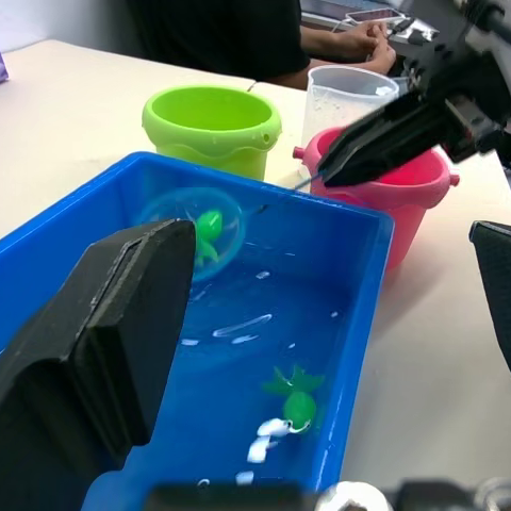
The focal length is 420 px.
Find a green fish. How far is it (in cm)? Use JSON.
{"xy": [298, 405], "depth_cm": 21.8}
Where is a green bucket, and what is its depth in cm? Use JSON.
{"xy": [213, 138], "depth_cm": 28.4}
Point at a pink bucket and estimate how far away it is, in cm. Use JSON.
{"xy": [419, 196], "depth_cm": 22.1}
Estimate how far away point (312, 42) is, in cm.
104.5
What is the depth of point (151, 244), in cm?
7.1
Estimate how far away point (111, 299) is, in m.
0.06
